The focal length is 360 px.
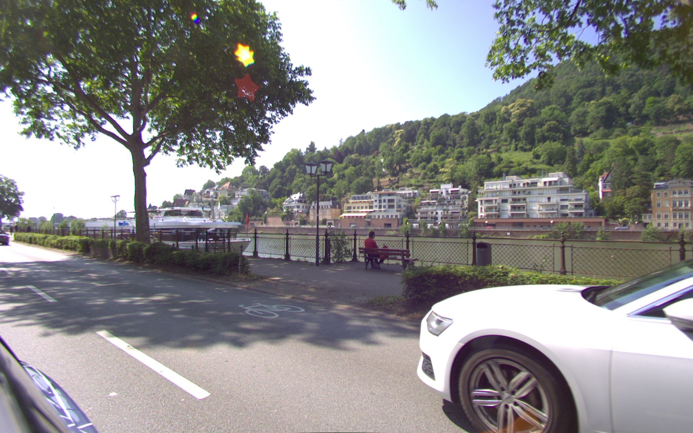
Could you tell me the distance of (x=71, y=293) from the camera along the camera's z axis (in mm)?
8052

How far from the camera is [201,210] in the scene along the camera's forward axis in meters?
45.4

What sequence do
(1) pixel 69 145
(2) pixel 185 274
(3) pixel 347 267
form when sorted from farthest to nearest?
(1) pixel 69 145, (3) pixel 347 267, (2) pixel 185 274

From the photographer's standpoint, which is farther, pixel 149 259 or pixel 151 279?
pixel 149 259

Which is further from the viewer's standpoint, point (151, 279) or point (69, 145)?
point (69, 145)

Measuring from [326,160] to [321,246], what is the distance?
125 inches

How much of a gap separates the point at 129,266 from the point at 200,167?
1560 cm

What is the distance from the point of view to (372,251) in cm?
1202

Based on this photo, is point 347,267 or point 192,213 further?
point 192,213

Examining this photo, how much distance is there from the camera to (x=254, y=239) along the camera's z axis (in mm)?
16517

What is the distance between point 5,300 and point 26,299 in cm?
35

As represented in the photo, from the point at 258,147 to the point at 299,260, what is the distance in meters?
9.32

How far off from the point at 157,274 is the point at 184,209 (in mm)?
37929

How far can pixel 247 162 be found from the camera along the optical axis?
24.2 meters

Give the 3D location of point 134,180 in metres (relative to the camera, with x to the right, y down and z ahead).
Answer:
(-11.29, -1.81, 19.62)

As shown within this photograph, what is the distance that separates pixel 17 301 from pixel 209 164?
2151 cm

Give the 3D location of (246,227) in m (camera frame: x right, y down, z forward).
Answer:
(-10.79, 1.29, 41.01)

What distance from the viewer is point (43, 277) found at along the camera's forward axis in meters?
10.8

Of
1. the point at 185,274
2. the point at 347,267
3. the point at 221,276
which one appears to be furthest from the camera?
the point at 347,267

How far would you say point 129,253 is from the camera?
1546 cm

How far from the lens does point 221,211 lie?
4650cm

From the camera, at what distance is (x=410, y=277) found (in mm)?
10505

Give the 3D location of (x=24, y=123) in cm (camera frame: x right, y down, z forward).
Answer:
(-2036, -571, 2312)
